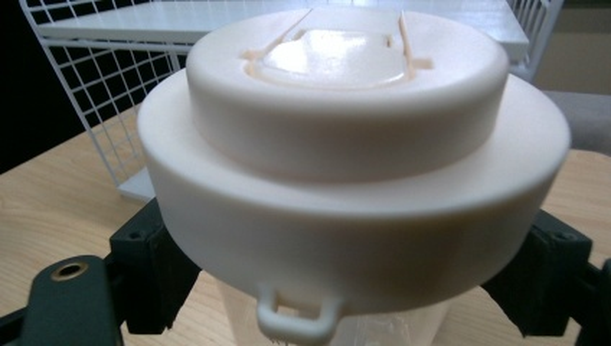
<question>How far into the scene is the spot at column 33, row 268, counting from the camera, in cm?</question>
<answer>32.2 cm</answer>
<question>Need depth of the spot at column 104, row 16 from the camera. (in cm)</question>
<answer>31.9 cm</answer>
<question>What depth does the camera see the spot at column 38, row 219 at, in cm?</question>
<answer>38.4 cm</answer>
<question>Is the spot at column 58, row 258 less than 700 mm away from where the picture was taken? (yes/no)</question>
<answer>yes</answer>
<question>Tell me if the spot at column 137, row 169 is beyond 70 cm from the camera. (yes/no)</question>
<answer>no</answer>
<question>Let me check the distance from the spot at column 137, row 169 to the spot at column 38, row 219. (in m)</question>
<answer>0.128 m</answer>
